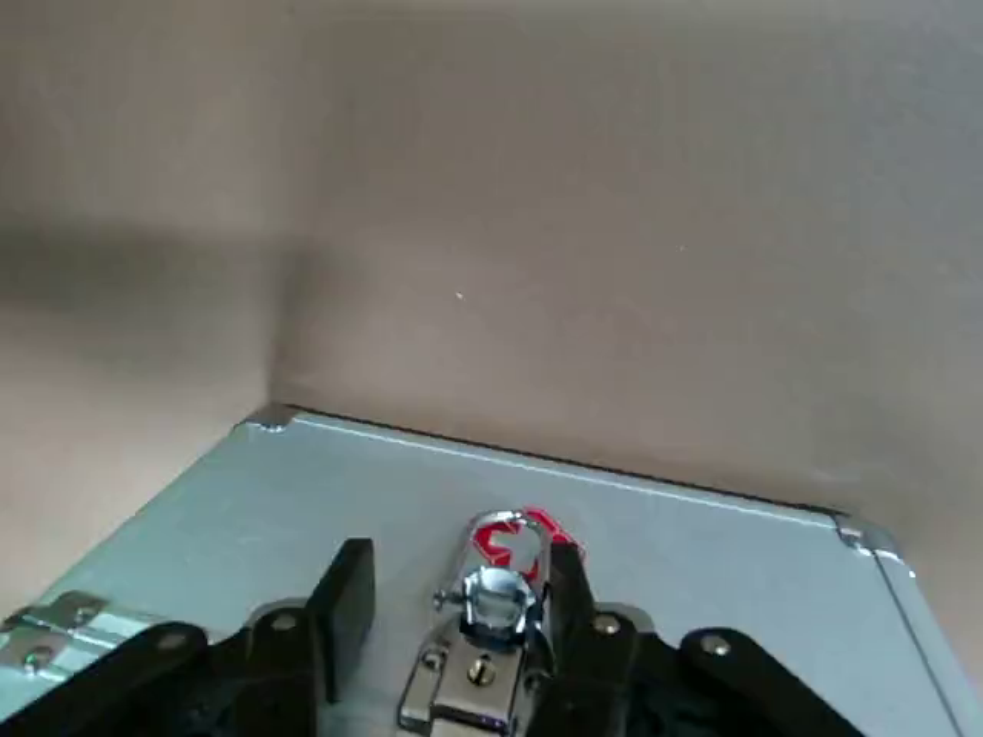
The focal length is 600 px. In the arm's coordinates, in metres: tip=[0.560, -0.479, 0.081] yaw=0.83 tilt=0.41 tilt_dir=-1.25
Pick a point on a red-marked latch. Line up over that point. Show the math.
Red-marked latch: at (495, 590)
Going straight down, the gripper lands at: (462, 570)
Offset right in the picture ~ 0.010 m
Offset up in the picture ~ -0.003 m
Picture right, in the arm's axes = (cos(yaw), sin(yaw)) = (cos(0.83), sin(0.83)) = (0.675, 0.738)
Picture up, in the arm's axes = (-sin(yaw), cos(yaw)) = (-0.738, 0.675)
Move = offset right * picture right + offset up * picture up = 0.010 * (0.675, 0.738) + (-0.003) * (-0.738, 0.675) = (0.009, 0.005) m
New position = tip + move = (0.560, -0.479) + (0.009, 0.005) = (0.569, -0.474) m
Length of the move = sqrt(0.009**2 + 0.005**2) = 0.010 m
Lined up already (within 0.02 m)? 0.010 < 0.02, so yes
